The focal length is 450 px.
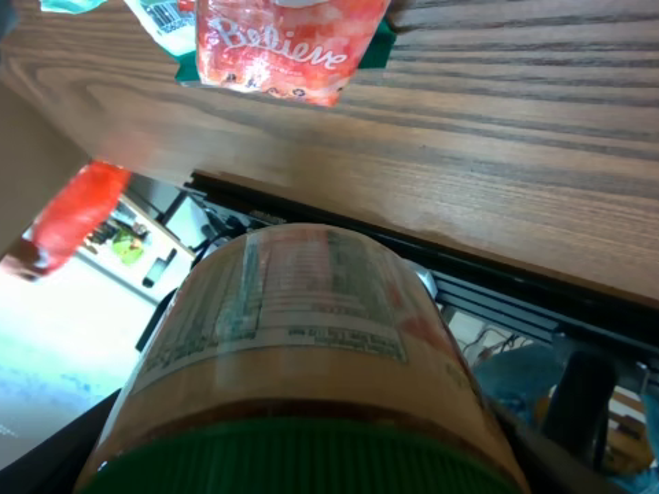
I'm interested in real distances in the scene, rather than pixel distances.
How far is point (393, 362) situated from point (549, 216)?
170mm

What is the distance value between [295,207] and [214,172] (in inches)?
4.36

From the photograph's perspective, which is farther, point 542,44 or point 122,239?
point 122,239

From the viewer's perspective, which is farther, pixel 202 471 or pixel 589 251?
pixel 589 251

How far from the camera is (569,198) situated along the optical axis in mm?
190

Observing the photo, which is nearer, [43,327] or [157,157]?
[157,157]

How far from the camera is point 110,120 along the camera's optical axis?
48.3cm

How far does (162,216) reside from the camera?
2121mm

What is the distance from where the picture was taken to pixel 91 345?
243.9 centimetres

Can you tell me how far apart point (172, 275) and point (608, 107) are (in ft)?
8.603

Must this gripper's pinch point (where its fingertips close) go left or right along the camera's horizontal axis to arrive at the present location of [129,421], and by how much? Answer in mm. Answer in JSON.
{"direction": "left", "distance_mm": 22}

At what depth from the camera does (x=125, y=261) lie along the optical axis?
241.8 centimetres

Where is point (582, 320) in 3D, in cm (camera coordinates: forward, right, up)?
(24.3, 13.4, -3.9)

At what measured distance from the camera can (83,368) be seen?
2.434 m

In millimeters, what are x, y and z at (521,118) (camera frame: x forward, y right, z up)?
(167, 70, 47)

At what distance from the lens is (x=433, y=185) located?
0.240 meters

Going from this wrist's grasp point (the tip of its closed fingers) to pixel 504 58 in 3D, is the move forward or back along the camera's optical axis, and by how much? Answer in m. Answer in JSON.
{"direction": "forward", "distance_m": 0.054}

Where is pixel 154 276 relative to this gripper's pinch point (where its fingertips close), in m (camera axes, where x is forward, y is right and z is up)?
(2.418, -1.008, -0.136)

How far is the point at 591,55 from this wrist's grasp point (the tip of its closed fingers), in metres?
0.127

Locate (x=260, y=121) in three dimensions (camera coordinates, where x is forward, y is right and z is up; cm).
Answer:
(28.4, -4.5, 8.1)

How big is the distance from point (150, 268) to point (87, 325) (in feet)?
1.534

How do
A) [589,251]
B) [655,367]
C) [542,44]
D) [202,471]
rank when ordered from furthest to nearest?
[655,367], [589,251], [542,44], [202,471]

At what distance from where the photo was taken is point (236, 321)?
71mm

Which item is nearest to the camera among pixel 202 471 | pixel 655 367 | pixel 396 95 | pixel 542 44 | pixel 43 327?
pixel 202 471

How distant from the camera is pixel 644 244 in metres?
0.190

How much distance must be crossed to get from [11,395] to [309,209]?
2632mm

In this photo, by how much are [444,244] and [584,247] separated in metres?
0.092
